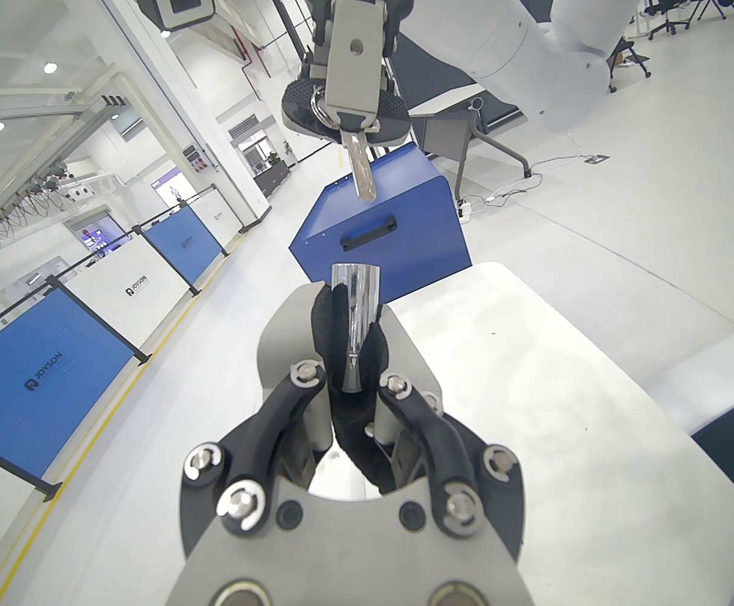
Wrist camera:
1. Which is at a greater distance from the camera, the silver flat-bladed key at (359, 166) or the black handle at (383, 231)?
black handle
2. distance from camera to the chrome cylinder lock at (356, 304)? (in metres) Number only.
0.112
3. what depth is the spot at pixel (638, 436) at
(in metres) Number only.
0.304
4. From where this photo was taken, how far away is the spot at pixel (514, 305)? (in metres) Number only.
0.540
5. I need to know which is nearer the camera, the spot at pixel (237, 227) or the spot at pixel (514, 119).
spot at pixel (514, 119)
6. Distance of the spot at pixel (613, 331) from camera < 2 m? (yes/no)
Yes
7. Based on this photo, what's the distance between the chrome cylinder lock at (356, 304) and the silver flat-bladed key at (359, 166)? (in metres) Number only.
0.060
